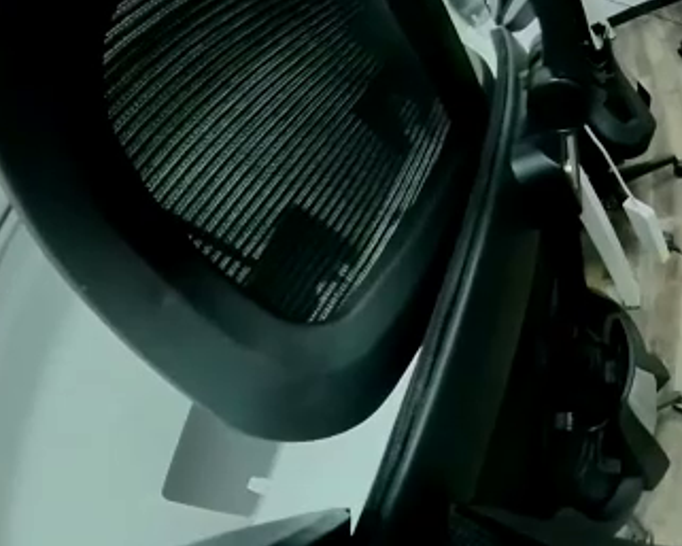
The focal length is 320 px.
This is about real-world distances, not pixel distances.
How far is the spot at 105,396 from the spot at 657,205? around 2047 millimetres
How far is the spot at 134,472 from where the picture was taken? around 787 millimetres
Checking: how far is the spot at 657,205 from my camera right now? around 943 millimetres
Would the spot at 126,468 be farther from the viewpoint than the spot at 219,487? yes
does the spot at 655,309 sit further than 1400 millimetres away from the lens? no
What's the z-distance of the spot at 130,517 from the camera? around 735 millimetres
